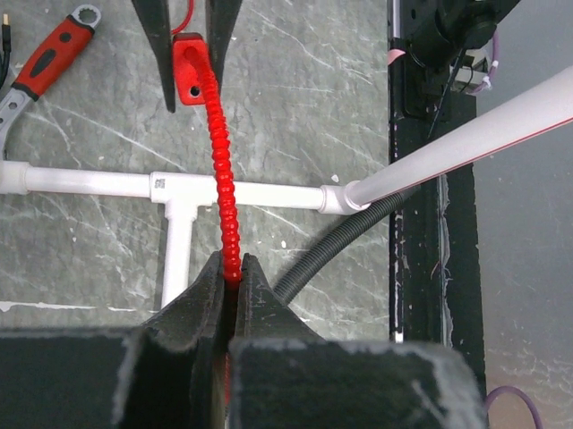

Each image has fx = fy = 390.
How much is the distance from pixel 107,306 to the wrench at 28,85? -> Roughly 25.1 cm.
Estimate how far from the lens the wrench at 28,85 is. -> Roughly 39.1 cm.
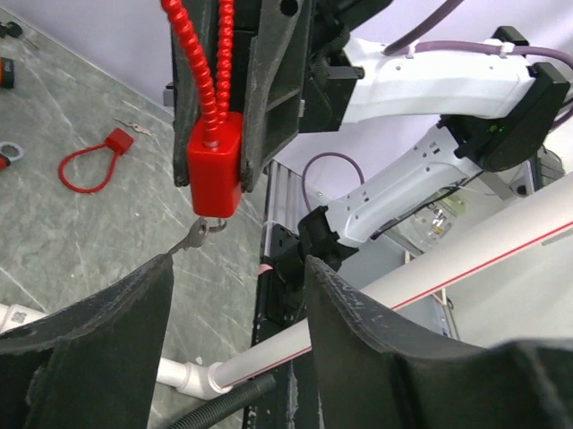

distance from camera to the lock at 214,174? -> Roughly 13.8 cm.
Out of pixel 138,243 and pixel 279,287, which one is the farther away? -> Pixel 279,287.
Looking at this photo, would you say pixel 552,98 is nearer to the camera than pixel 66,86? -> Yes.
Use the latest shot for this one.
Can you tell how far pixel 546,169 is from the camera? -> Roughly 76.8 cm.
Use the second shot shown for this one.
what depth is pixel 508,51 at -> Roughly 37.9 cm.
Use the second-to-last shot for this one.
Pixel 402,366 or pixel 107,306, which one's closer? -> Pixel 402,366.
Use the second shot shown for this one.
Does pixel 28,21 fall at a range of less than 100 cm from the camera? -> Yes.
